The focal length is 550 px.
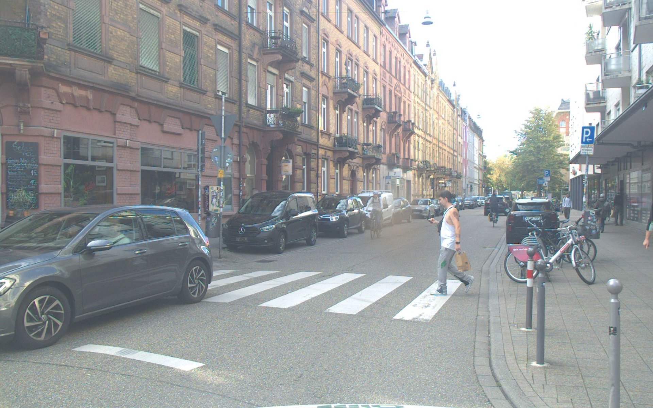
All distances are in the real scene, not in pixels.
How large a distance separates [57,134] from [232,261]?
5579 millimetres

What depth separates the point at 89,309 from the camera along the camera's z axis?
614 cm

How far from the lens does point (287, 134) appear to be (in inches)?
1064

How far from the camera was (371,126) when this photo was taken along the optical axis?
43947 mm

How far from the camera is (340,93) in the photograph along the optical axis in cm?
3524

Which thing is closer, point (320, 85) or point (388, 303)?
point (388, 303)

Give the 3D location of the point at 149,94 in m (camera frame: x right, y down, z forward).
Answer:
(-6.00, -3.32, 18.06)

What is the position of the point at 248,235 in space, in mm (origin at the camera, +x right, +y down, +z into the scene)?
(-2453, 960, 16150)

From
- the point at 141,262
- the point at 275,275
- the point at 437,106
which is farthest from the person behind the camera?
the point at 437,106

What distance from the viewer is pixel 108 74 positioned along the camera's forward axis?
16227mm

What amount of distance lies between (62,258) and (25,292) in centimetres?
72

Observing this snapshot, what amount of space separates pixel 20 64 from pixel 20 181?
8.99 feet

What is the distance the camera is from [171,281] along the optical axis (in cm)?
750

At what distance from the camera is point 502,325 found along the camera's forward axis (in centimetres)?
682

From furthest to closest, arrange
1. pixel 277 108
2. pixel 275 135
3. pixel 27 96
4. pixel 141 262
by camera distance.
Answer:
pixel 277 108 > pixel 275 135 > pixel 27 96 > pixel 141 262

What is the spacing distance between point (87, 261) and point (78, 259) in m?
0.20

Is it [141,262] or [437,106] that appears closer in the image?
[141,262]

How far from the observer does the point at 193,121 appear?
20.5 metres

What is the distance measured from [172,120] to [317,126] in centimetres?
1422

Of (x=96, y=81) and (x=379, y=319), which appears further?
(x=96, y=81)

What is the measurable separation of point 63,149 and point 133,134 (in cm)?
301

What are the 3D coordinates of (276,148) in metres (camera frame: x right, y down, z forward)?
(-2.75, -2.47, 27.37)

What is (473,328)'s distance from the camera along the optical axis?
6.87 metres
